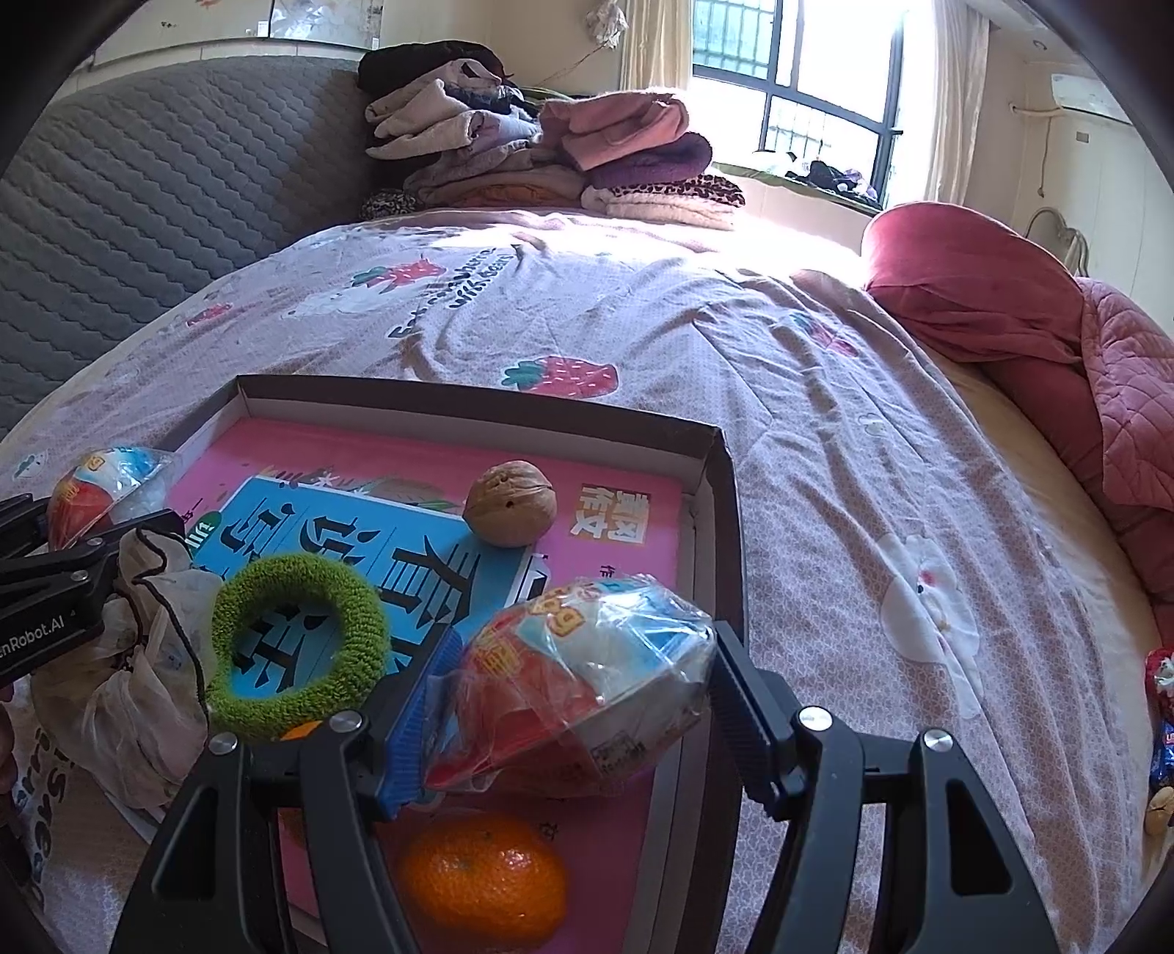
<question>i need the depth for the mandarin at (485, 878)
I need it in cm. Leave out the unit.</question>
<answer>6.7</answer>
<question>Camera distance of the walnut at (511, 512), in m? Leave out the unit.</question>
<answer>0.160</answer>
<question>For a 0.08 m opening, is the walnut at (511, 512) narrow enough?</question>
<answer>Yes.</answer>
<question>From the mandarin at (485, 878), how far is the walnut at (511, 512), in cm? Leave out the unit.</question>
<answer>11.9</answer>
